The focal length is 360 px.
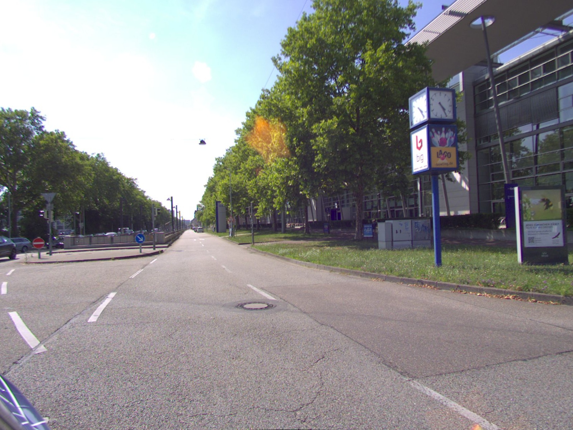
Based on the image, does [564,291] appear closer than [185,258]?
Yes

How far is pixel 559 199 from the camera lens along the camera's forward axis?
10.8 metres

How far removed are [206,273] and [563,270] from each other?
34.8 ft

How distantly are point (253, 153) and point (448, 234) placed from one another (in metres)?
27.1

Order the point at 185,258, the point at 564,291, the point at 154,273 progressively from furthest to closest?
the point at 185,258 > the point at 154,273 > the point at 564,291

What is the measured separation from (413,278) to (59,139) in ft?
156

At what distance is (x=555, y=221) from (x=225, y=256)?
53.3ft

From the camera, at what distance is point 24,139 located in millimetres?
44726

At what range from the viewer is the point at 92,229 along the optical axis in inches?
3180

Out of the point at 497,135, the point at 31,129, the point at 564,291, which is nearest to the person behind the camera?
the point at 564,291

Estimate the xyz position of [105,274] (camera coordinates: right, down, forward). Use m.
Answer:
(-6.61, 2.12, 13.16)

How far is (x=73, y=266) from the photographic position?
17.4 meters

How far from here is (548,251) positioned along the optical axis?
35.4 feet

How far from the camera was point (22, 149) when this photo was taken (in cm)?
4575

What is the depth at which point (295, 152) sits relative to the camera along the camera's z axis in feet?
67.7

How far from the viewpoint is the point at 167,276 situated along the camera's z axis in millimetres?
12214

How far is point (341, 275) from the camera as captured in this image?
1137 cm

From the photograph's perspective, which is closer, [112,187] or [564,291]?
[564,291]

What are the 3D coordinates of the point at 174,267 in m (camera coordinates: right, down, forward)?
(-4.87, 2.21, 15.66)

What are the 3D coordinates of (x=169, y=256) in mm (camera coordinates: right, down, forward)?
(-7752, 2654, 24005)

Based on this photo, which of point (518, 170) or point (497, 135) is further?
point (518, 170)

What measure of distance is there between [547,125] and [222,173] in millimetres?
55785

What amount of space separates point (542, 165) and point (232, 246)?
30129 millimetres
